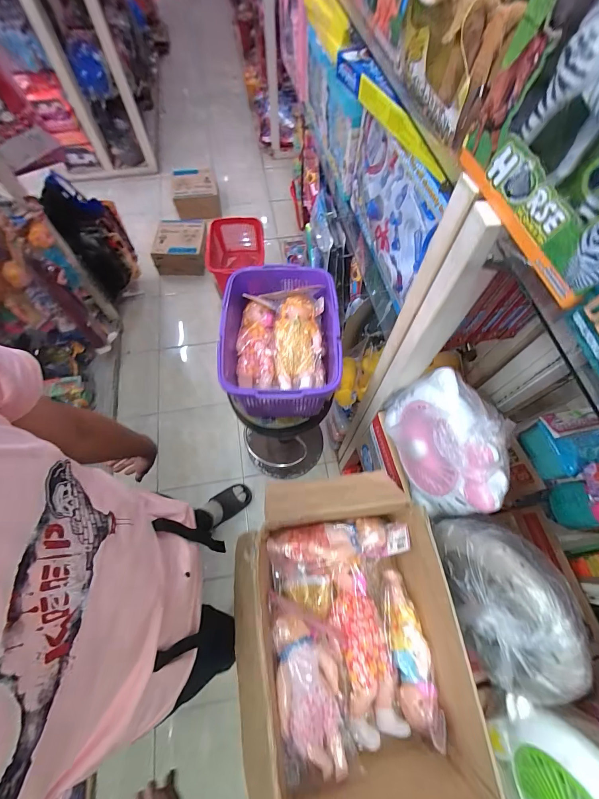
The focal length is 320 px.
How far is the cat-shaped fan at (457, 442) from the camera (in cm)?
60.8
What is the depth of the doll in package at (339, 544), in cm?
65.3
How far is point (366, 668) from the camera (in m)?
0.605
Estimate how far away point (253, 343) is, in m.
0.839
